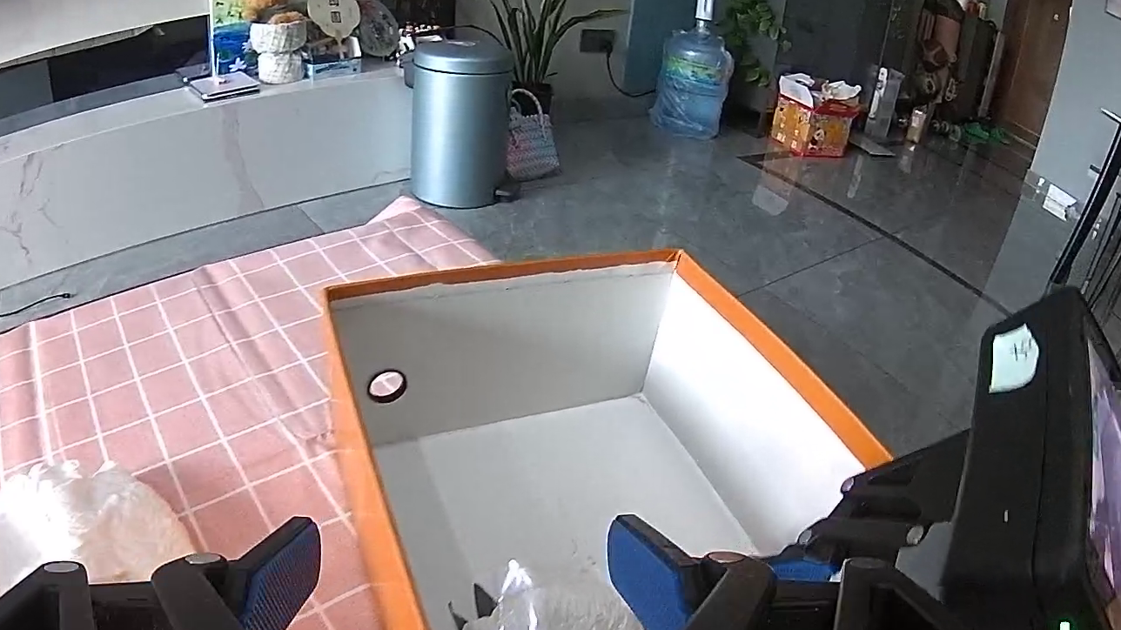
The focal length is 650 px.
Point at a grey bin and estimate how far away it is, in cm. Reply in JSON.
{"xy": [462, 77], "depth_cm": 137.8}
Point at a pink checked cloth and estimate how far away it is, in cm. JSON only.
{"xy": [191, 379], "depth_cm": 41.9}
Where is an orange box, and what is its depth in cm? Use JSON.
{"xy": [815, 132], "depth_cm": 219.0}
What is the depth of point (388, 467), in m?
0.366
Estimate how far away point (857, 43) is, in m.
2.360
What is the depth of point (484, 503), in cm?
35.1
